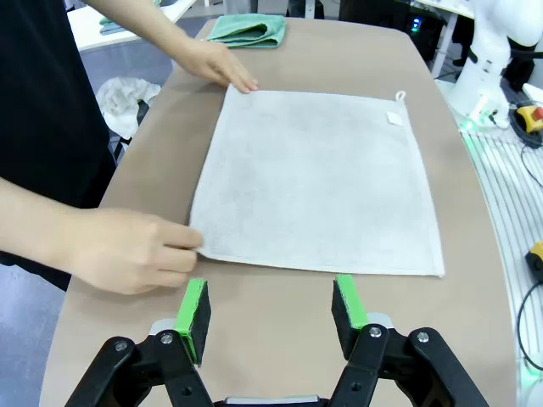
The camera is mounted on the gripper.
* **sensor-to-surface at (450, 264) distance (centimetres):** 35.4
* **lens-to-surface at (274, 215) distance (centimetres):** 40.0
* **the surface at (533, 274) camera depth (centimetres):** 47.6
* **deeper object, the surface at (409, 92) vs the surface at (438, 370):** surface at (409, 92)
